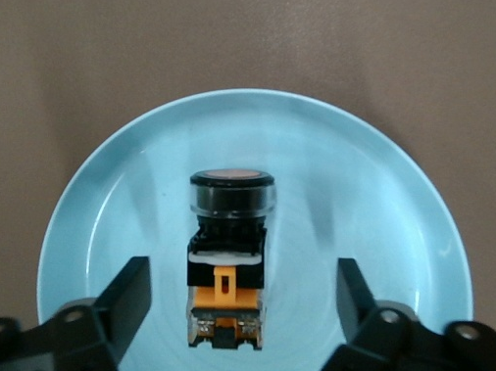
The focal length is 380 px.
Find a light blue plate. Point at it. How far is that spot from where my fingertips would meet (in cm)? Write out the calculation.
Where the fingertips would meet: pixel (242, 284), depth ≈ 16.4 cm
Light blue plate: pixel (356, 200), depth ≈ 16.9 cm
Ahead = object depth - fingertip depth = 16.9 - 16.4 = 0.5 cm
Right of the fingertips ≈ 5.0 cm
Down from the fingertips ≈ -3.6 cm
Straight-line distance = sqrt(ahead^2 + right^2 + down^2) = sqrt(0.5^2 + 5.0^2 + (-3.6)^2) = 6.2 cm
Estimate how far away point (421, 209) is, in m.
0.161
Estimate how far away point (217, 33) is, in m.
0.173
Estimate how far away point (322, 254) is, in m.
0.173
